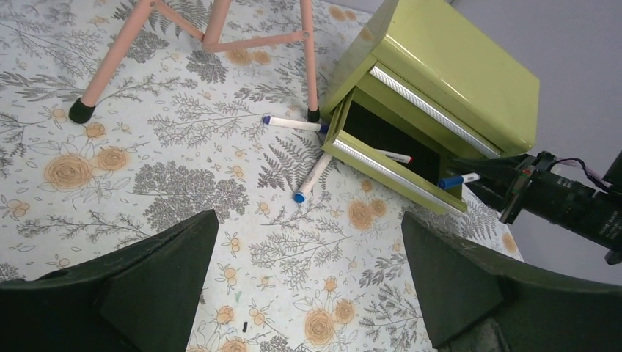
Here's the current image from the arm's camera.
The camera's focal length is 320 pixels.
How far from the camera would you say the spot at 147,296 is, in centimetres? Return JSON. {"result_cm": 8.7}
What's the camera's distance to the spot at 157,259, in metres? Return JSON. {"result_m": 0.093}
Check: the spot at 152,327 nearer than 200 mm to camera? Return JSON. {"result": true}
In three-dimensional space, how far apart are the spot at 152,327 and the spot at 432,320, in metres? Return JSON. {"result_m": 0.092}
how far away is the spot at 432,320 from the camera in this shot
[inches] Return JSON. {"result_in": 4.4}
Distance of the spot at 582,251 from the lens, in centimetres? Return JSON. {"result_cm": 58.8}
